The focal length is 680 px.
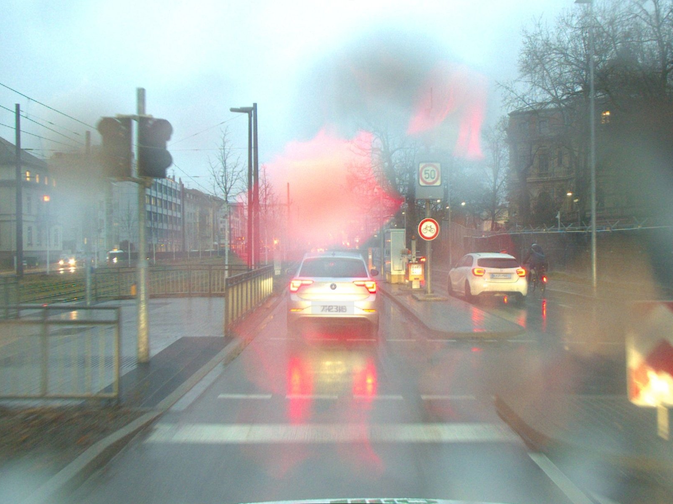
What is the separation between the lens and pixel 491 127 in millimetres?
18459

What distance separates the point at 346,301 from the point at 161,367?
12.7 ft

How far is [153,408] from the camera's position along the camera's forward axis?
21.4 ft

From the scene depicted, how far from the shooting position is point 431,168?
18918 millimetres

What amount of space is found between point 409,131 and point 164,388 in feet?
42.6

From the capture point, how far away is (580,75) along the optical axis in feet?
17.2

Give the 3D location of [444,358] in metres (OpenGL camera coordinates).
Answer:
(3.09, -2.90, -19.32)

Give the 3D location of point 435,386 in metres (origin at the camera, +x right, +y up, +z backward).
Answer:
(2.79, -3.61, -19.07)

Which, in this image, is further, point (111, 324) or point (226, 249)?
point (226, 249)

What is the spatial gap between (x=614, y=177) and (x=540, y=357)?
1.46 meters

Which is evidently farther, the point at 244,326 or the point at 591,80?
the point at 244,326

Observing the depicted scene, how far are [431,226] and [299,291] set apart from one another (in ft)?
27.3

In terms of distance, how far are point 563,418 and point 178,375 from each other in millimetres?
4687

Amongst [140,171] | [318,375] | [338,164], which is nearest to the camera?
[140,171]

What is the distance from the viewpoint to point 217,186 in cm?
2474

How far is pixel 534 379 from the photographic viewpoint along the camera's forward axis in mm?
5398

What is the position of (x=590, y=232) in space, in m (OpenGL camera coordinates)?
(2.03, 0.15, -5.39)

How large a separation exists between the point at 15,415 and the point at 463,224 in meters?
14.5

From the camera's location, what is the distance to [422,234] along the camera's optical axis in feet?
62.8

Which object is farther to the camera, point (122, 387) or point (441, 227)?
point (441, 227)

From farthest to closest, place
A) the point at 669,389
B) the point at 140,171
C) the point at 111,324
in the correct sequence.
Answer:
the point at 140,171 > the point at 111,324 > the point at 669,389

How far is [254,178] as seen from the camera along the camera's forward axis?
3417 cm

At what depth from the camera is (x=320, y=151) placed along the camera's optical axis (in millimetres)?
19073
